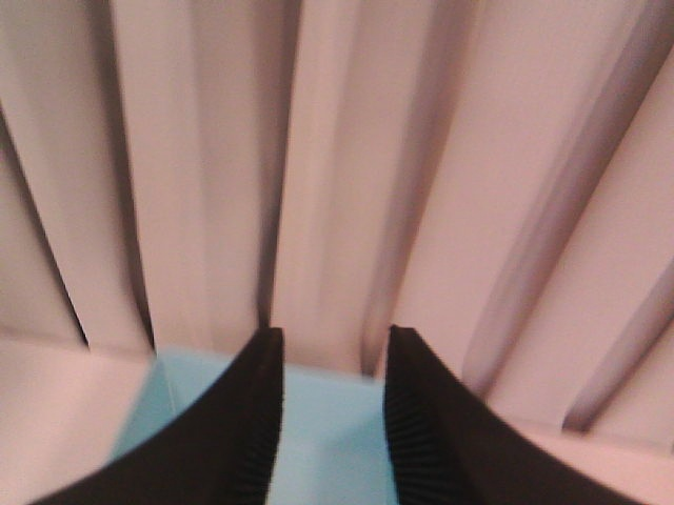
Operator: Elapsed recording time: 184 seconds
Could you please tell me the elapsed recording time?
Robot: 184 seconds
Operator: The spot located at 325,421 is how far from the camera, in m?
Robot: 0.527
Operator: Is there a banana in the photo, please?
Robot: No, there isn't.
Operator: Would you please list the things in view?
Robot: A pleated, pale pinkish backdrop, a light blue flat or tray-like item on a pale surface, and two dark gripper fingers are in view.
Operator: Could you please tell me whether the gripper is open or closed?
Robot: It is open.
